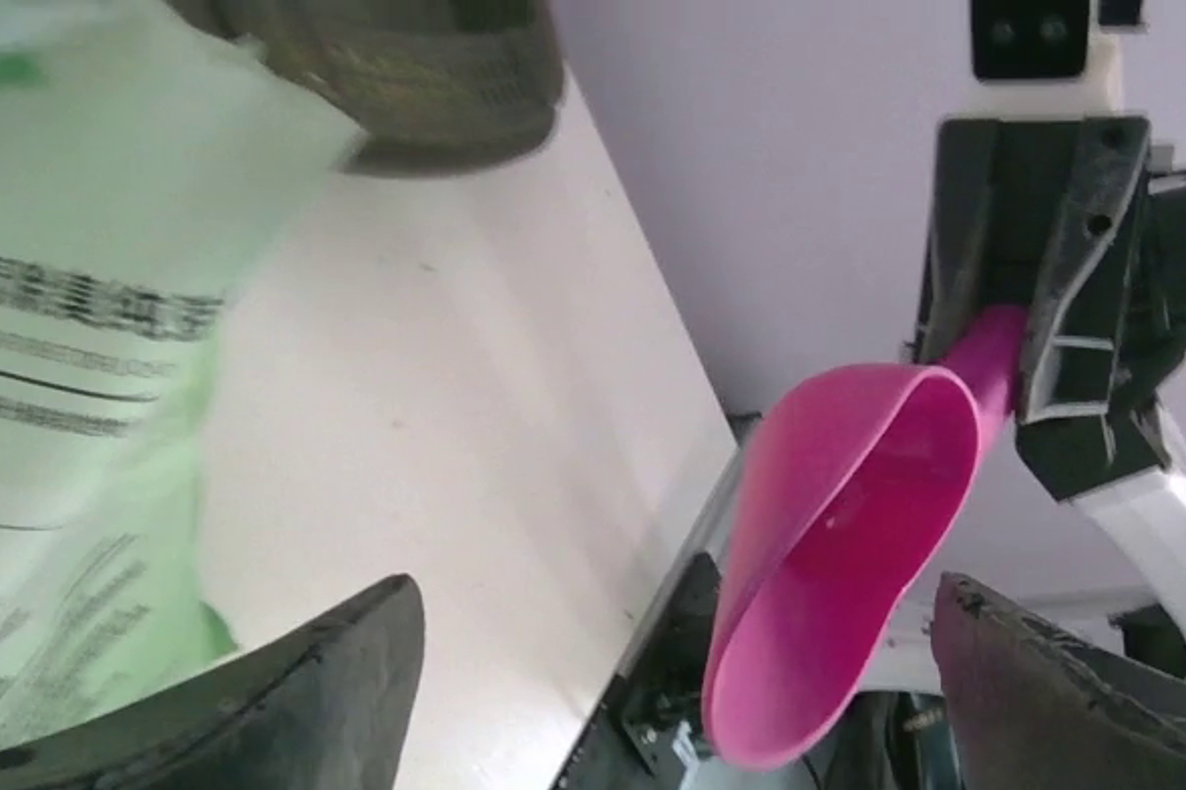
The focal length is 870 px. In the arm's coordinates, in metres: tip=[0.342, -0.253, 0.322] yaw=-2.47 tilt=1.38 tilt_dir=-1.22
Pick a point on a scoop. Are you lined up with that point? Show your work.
Scoop: at (855, 531)
Spot straight below the gripper: (65, 671)
Error right in the image: about 0.068 m
Error up in the image: about 0.025 m
Image right, in the arm's axes = (cos(yaw), sin(yaw)) = (cos(-2.47), sin(-2.47)) = (-0.783, -0.622)
Image up, in the arm's axes = (-sin(yaw), cos(yaw)) = (0.622, -0.783)
Move = error right * image right + error up * image up = 0.068 * (-0.783, -0.622) + 0.025 * (0.622, -0.783) = (-0.038, -0.062) m
New position = tip + move = (0.342, -0.253) + (-0.038, -0.062) = (0.304, -0.315) m
Length of the move = sqrt((-0.038)^2 + (-0.062)^2) = 0.073 m
Lined up (within 0.02 m)? 0.073 >= 0.02, so no
